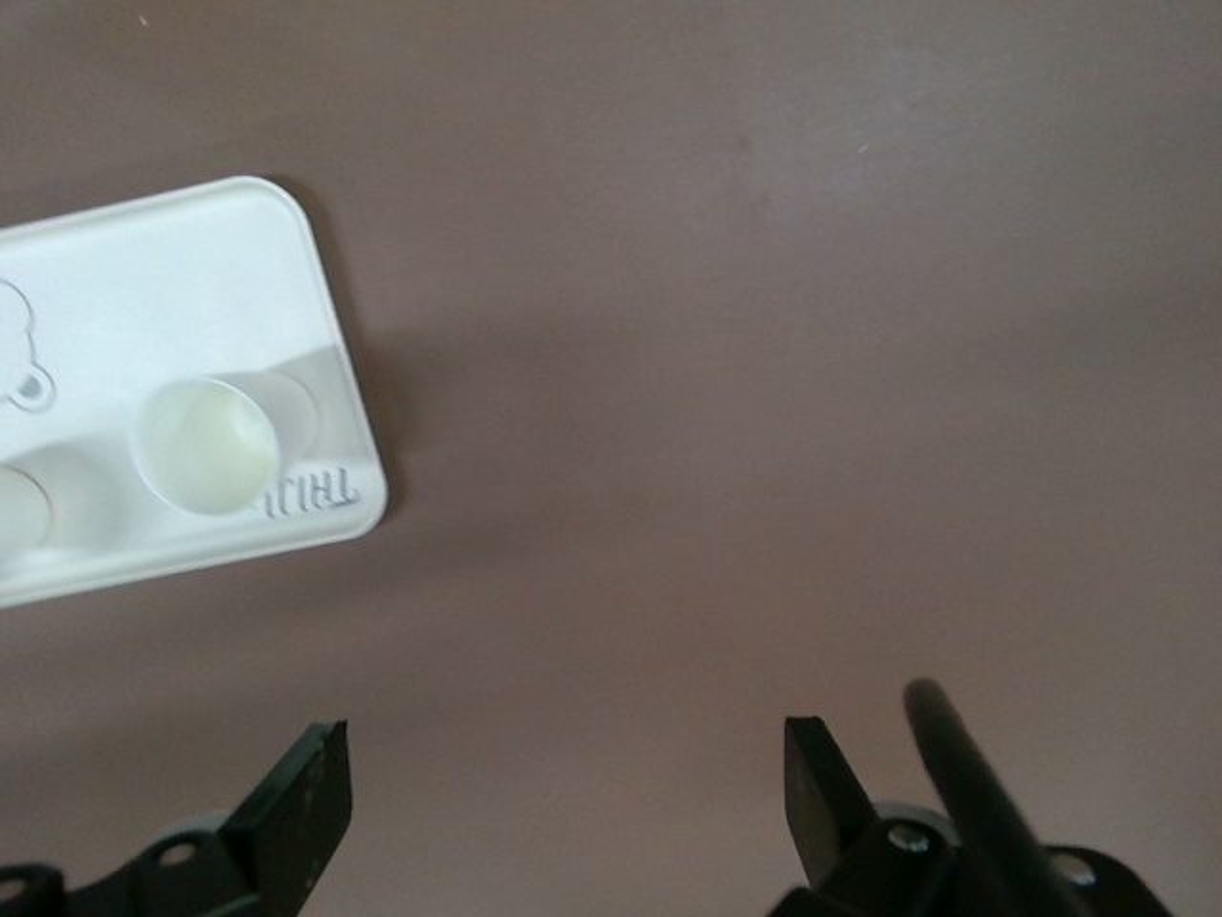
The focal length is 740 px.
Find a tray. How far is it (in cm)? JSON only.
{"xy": [172, 289], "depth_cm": 43.5}
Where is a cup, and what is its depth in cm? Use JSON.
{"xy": [209, 442], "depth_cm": 43.0}
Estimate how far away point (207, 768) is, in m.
0.53
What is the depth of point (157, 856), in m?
0.10
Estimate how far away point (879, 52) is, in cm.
40.3
